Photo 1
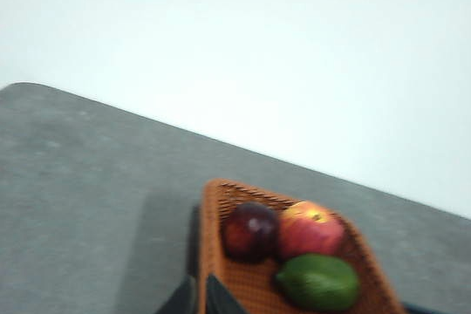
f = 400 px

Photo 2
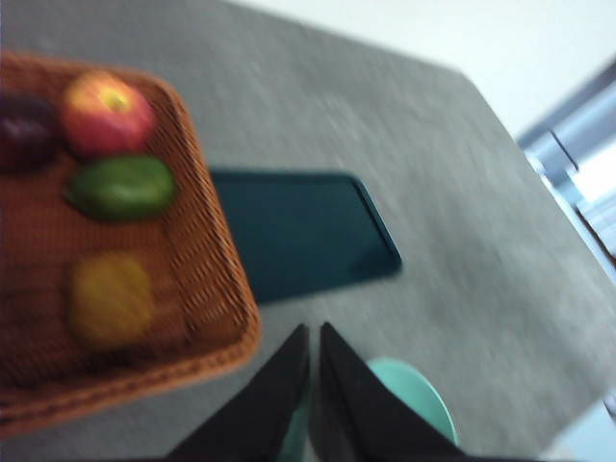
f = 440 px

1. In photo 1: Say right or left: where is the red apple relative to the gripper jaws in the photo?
right
